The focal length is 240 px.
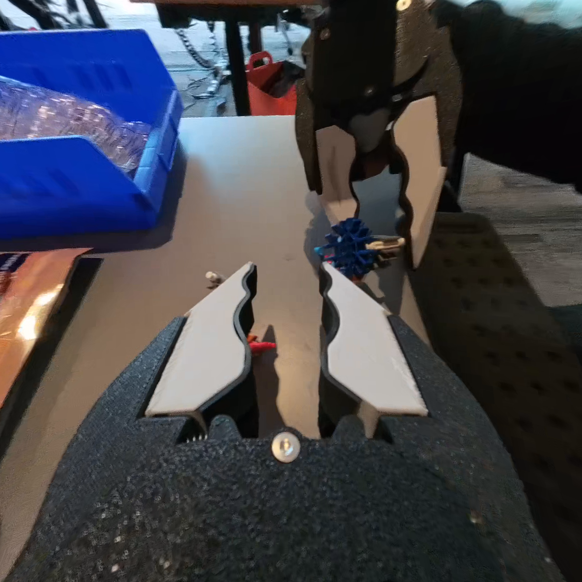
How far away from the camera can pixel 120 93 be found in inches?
12.21

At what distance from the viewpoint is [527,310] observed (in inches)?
7.78

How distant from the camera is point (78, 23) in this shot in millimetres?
2304

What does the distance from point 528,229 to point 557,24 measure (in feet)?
4.788

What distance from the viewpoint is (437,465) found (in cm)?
5.2

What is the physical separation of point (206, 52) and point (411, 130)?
2970mm

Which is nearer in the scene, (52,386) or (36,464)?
(36,464)

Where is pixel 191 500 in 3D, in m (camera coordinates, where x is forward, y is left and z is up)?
(0.044, 0.018, -0.038)

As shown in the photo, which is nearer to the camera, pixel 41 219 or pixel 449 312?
pixel 449 312

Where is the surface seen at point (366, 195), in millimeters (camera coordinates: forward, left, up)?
(292, -90, 115)

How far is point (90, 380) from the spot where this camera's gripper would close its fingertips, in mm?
179

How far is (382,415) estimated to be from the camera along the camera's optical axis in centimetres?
6.1

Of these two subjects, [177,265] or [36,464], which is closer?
[36,464]

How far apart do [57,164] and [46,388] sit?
16.9cm

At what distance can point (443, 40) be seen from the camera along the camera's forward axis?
13.7 cm

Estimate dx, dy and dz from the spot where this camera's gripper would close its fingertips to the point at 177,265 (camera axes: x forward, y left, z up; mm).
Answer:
(89, 112, 10)

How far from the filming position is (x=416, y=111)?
0.146m

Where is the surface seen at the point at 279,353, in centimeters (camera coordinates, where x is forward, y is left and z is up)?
(19.9, 0.9, -5.1)

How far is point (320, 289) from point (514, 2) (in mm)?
4555

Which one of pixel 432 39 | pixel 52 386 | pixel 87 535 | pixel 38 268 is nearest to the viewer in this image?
pixel 87 535

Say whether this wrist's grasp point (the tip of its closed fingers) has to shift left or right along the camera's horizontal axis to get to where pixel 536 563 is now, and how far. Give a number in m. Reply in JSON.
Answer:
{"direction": "right", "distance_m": 0.040}

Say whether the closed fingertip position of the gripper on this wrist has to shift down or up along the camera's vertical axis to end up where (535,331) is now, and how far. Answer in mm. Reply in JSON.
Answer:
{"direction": "down", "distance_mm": 47}

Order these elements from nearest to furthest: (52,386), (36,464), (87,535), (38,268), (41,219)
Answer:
(87,535)
(36,464)
(52,386)
(38,268)
(41,219)

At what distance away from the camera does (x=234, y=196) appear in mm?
290

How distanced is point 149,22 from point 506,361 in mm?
4185

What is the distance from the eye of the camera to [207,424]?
0.064 meters

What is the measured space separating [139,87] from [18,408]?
366mm
